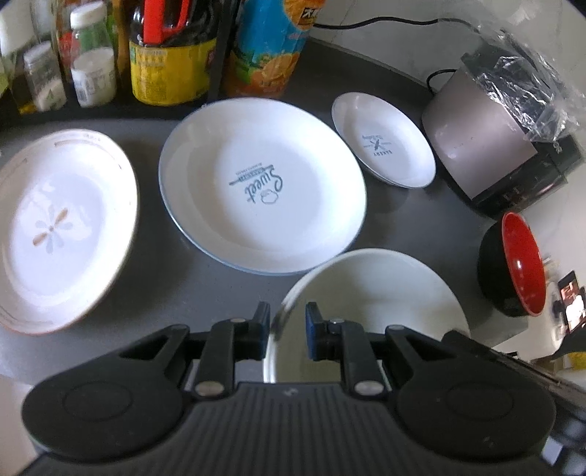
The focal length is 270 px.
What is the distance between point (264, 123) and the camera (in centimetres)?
29.3

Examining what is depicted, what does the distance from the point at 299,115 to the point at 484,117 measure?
269 mm

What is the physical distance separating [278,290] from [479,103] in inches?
14.81

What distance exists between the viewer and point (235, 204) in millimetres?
263

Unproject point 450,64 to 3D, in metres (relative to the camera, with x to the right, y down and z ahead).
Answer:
(0.332, -0.369, 0.394)

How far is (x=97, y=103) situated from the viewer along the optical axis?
0.775 ft

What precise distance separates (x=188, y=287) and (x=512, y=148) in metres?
0.438

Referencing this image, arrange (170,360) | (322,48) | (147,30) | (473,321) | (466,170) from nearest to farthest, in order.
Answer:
1. (170,360)
2. (147,30)
3. (473,321)
4. (466,170)
5. (322,48)

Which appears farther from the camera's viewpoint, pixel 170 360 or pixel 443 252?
pixel 443 252

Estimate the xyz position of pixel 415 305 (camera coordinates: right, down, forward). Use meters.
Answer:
(0.101, 0.049, 0.197)

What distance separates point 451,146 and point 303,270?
0.324 metres

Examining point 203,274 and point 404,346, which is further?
point 203,274

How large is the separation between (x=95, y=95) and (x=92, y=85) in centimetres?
1.6

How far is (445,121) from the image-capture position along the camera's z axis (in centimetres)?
35.3

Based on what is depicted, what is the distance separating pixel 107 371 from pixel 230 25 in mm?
257

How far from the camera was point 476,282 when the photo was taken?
0.344 meters

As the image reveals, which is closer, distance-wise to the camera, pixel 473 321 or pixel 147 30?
pixel 147 30

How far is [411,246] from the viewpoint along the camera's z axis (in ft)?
1.057

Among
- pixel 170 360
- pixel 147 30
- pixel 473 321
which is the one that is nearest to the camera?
pixel 170 360

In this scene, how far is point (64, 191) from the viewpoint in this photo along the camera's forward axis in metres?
0.203

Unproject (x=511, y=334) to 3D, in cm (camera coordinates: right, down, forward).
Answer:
(39.8, 16.2, 34.5)

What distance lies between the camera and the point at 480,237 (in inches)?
15.24

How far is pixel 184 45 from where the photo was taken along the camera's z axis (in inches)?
7.67
